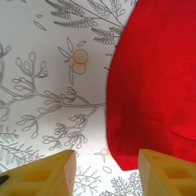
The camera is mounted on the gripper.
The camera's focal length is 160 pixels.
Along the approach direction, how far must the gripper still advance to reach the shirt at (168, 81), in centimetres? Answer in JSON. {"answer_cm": 5.4}
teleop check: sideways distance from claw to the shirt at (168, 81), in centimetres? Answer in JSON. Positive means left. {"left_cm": -5.1}
